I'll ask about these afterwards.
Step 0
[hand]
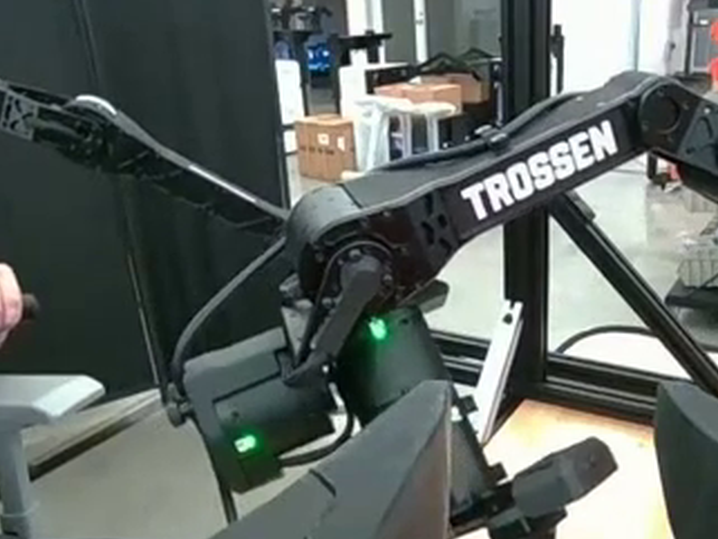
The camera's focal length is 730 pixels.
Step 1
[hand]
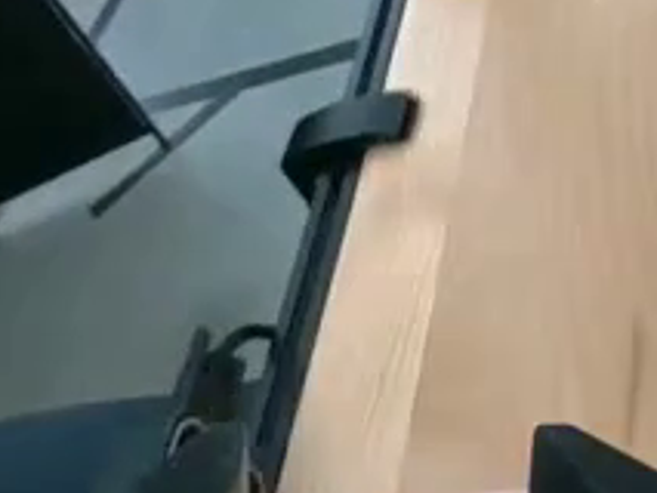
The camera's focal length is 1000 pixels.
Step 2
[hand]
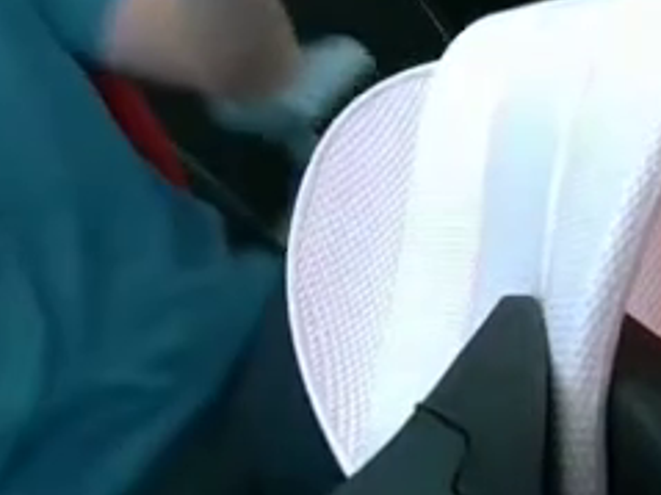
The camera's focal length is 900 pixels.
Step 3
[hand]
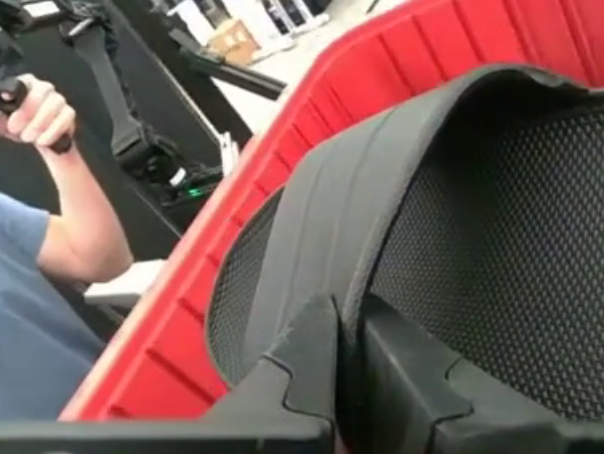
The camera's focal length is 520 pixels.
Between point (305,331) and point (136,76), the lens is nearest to point (305,331).
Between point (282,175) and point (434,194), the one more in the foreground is point (434,194).
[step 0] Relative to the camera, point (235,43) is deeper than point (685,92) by 1.64 meters.
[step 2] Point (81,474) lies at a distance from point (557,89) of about 0.60 meters.
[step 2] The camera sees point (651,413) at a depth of 0.07 meters.
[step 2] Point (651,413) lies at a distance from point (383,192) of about 0.11 meters.
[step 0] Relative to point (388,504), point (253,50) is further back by 1.94 meters.
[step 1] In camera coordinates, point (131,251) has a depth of 1.91 meters.
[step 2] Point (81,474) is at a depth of 0.66 meters.
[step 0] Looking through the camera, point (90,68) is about 2.13 meters away.
